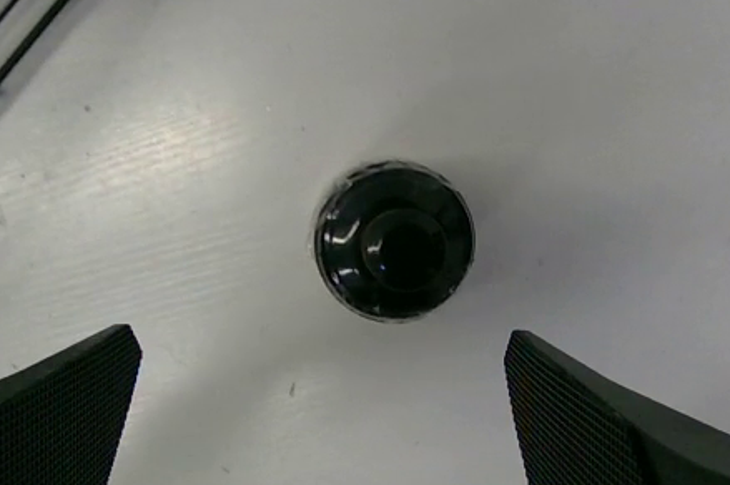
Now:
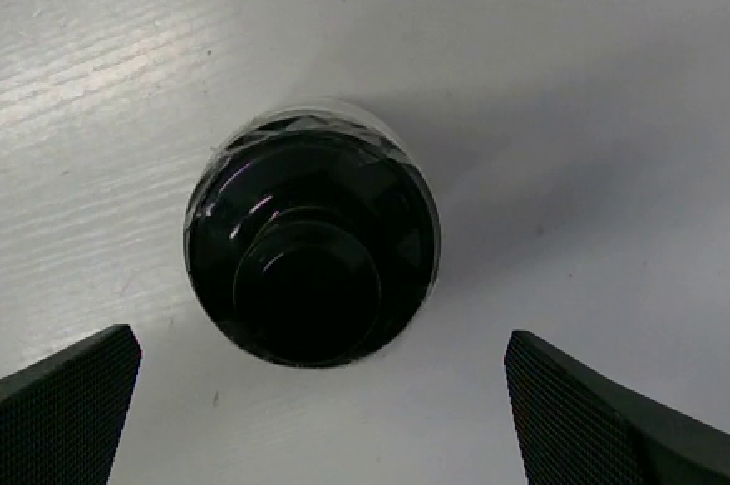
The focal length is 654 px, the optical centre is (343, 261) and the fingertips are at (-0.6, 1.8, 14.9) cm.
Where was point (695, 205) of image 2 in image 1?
[659, 244]
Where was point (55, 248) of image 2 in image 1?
[181, 267]
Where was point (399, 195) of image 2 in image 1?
[452, 210]
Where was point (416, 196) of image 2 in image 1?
[462, 212]
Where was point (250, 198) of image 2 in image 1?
[355, 216]
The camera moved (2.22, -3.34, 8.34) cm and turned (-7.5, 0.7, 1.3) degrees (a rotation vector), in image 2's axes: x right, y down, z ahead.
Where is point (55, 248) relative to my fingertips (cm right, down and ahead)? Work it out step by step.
In image 1: (181, 267)
Lens distortion: small
With the camera's turn undone = (181, 267) rotated by (7.5, -0.7, -1.3) degrees = (171, 185)
Parallax in x = 171 − 55 = 116 px
Pixels from centre = 171 − 343 = -172 px
Depth = (focal length × move right − pixels from centre × move ahead) ÷ parallax = (654 × 2.22 − (-172) × 8.34) ÷ 116 = (1451.88 − (-1434.48)) ÷ 116 = 2886.36 ÷ 116 = 24.9 cm
Right of the camera = (x − centre x) × depth ÷ focal length = (55 − 343) × 24.9 ÷ 654 = -11.0 cm
Down from the camera = (y − centre y) × depth ÷ focal length = (248 − 261) × 24.9 ÷ 654 = -0.5 cm
From the fingertips = (right, down, depth) − fingertips = (-11.0, -0.5, 24.9) − (-0.6, 1.8, 14.9) = (-10.4, -2.3, 10.0) cm
Between the fingers? no
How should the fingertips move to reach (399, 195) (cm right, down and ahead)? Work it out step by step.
In image 1: (452, 210)
Lens distortion: small
With the camera's turn undone = (452, 210) rotated by (7.5, -0.7, -1.3) degrees = (444, 120)
Parallax in y = 120 − 195 = -75 px
Pixels from centre = 120 − 261 = -141 px
Depth = (focal length × move down − pixels from centre × move ahead) ÷ parallax = (654 × (-3.34) − (-141) × 8.34) ÷ (-75) = (-2184.36 − (-1175.94)) ÷ (-75) = -1008.42 ÷ (-75) = 13.4 cm
Right of the camera = (x − centre x) × depth ÷ focal length = (399 − 343) × 13.4 ÷ 654 = 1.1 cm
Down from the camera = (y − centre y) × depth ÷ focal length = (195 − 261) × 13.4 ÷ 654 = -1.4 cm
From the fingertips = (right, down, depth) − fingertips = (1.1, -1.4, 13.4) − (-0.6, 1.8, 14.9) = (1.7, -3.2, -1.5) cm
Between the fingers? no
